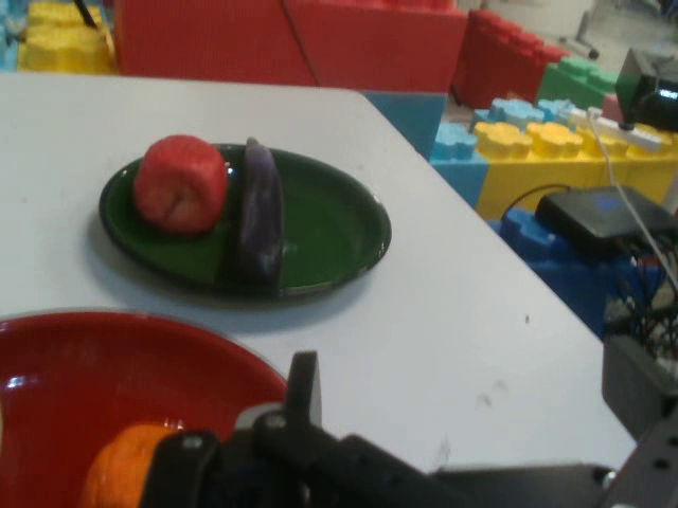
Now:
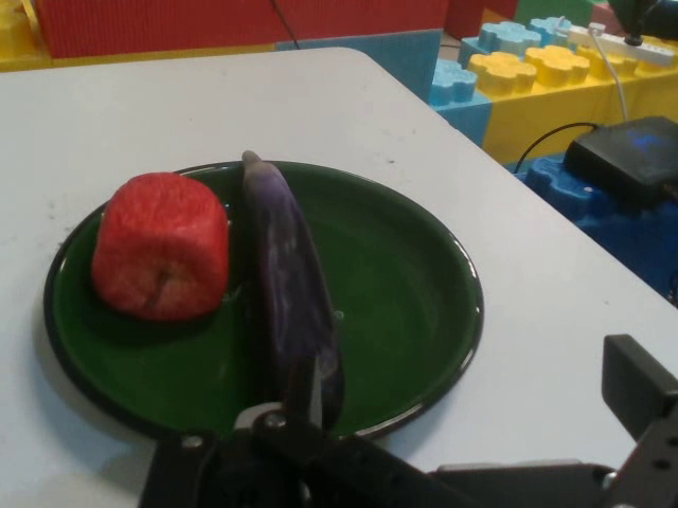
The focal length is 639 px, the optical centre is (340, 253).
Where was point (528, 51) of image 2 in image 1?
[529, 125]
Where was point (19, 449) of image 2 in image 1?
[71, 280]
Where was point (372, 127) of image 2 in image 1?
[354, 144]
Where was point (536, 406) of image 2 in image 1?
[414, 315]
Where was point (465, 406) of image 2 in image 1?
[365, 307]
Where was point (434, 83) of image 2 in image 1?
[438, 140]
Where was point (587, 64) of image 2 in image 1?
[580, 141]
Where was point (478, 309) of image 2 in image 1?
[383, 244]
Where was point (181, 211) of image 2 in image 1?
[196, 156]
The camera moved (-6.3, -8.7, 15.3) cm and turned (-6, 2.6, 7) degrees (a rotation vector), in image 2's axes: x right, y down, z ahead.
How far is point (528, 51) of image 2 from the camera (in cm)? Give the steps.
Match in image 1: (529, 125)
Lens distortion: small
With the camera's turn undone = (529, 125) rotated by (6, -2.6, -7) degrees = (482, 35)
Disparity in x = 482 - 528 = -46 px
Pixels from centre = 482 - 340 = 142 px
Depth = (focal length * move right - pixels from centre * move ahead) / disparity = (639 * (-6.3) - 142 * 15.3) / (-46) = (-4025.7 - 2172.6) / (-46) = -6198.3 / (-46) = 134.7 cm
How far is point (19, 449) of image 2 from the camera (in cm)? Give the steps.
Match in image 1: (71, 280)
Lens distortion: small
With the camera's turn undone = (71, 280) rotated by (6, -2.6, -7) degrees = (38, 248)
Disparity in y = 248 - 449 = -201 px
Pixels from centre = 248 - 253 = -5 px
Depth = (focal length * move down - pixels from centre * move ahead) / disparity = (639 * (-8.7) - (-5) * 15.3) / (-201) = (-5559.3 - (-76.5)) / (-201) = -5482.8 / (-201) = 27.3 cm
